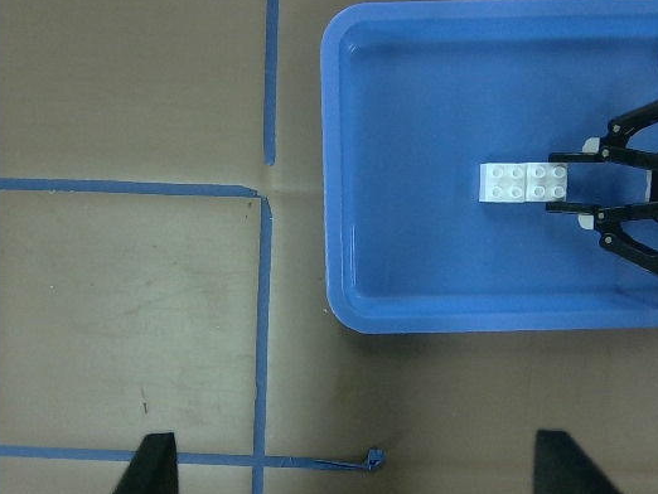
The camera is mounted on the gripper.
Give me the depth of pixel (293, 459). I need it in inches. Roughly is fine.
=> 21 inches
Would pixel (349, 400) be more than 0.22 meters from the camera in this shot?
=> Yes
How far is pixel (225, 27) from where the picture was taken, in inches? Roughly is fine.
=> 19 inches
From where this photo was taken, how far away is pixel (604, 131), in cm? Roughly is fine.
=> 50 centimeters
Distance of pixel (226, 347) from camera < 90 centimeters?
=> Yes
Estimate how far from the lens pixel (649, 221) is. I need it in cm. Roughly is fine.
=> 50 centimeters
